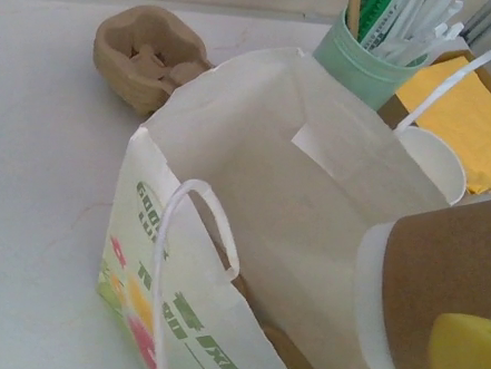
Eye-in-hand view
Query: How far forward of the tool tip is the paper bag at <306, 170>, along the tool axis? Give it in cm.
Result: 18.7 centimeters
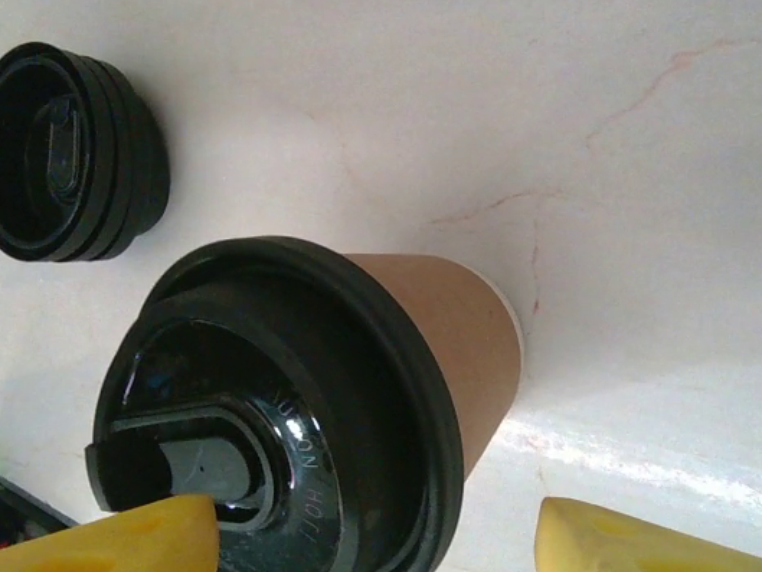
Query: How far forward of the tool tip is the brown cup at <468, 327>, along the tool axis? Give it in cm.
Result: 6.0 centimeters
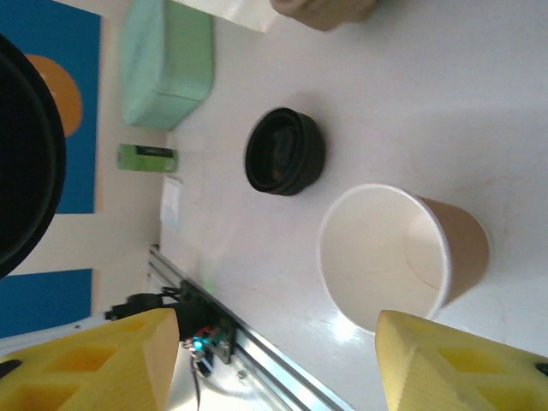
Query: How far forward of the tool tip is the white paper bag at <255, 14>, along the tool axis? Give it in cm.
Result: 39.9 centimeters
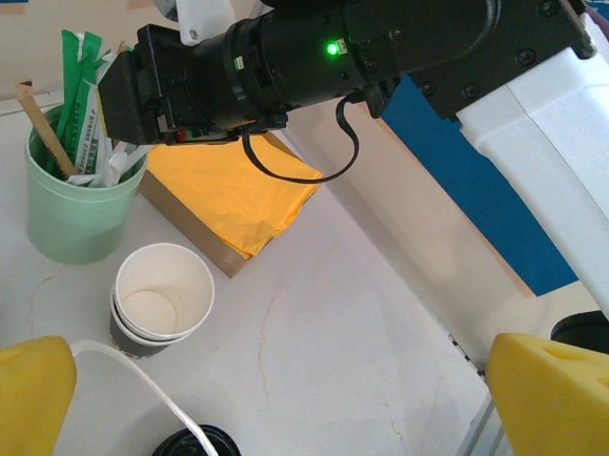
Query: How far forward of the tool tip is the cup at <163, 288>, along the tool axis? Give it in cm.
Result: 28.7 centimeters
